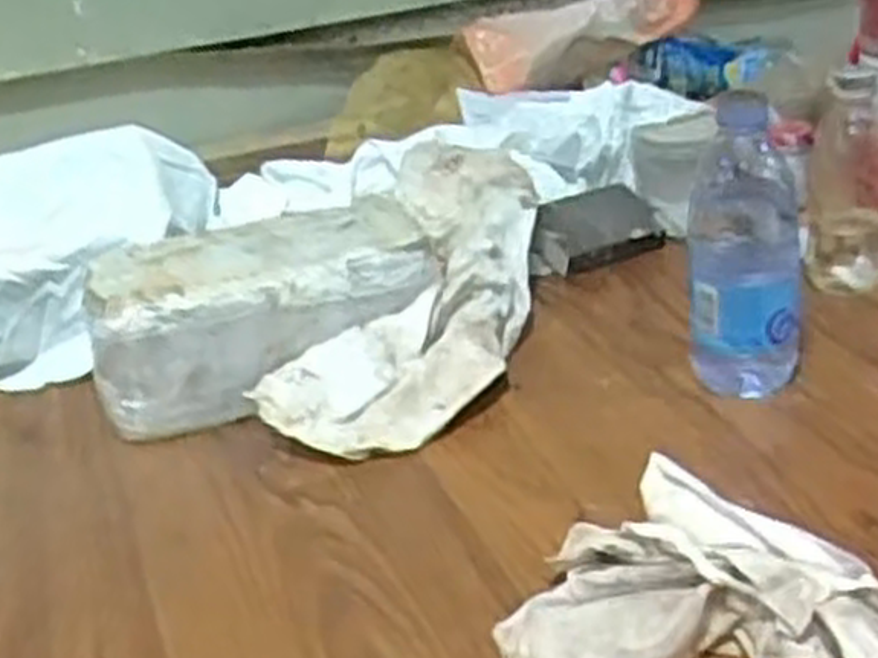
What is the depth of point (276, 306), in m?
0.79
